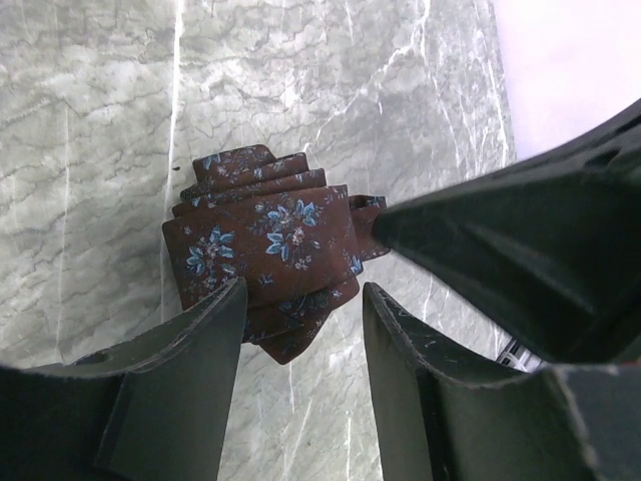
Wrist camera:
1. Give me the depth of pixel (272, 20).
Pixel (272, 20) has a depth from the camera of 224 millimeters.
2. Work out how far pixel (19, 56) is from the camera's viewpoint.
Pixel (19, 56) has a depth from the camera of 143 millimeters.
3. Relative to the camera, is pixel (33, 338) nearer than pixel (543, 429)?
no
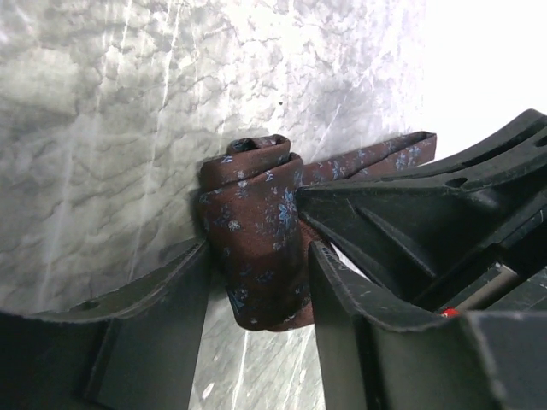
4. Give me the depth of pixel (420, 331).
Pixel (420, 331) has a depth from the camera of 41 millimeters.
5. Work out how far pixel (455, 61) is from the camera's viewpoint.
Pixel (455, 61) has a depth from the camera of 537 millimeters.
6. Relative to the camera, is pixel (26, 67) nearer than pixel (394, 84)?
yes
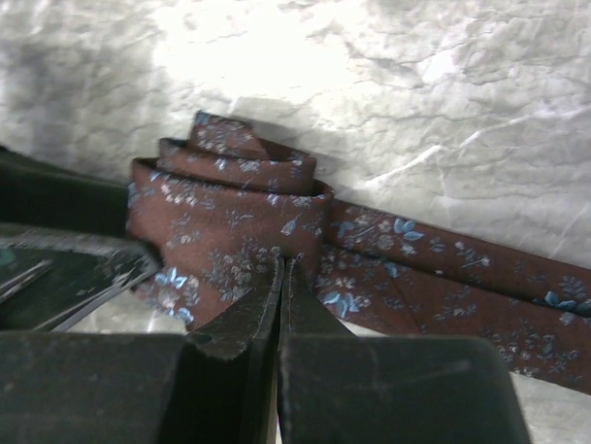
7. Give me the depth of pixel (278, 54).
Pixel (278, 54) has a depth from the camera of 154 millimeters.
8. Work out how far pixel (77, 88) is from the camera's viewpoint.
Pixel (77, 88) has a depth from the camera of 190 millimeters.
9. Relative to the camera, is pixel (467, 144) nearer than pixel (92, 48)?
yes
